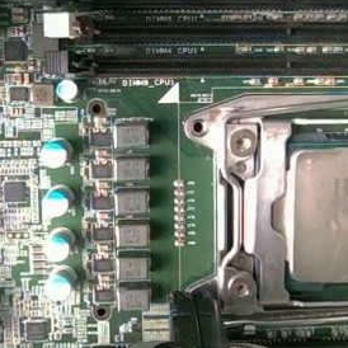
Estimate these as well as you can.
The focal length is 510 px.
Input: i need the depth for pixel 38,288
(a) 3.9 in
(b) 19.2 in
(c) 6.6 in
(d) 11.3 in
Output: (c)
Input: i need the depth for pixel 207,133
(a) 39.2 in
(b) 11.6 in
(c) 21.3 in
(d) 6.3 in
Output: (d)
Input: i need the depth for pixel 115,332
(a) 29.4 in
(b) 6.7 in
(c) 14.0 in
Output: (b)
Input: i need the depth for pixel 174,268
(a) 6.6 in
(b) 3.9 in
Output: (a)
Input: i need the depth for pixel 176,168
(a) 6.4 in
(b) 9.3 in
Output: (a)
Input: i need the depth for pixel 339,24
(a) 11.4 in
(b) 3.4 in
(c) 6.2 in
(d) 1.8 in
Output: (c)
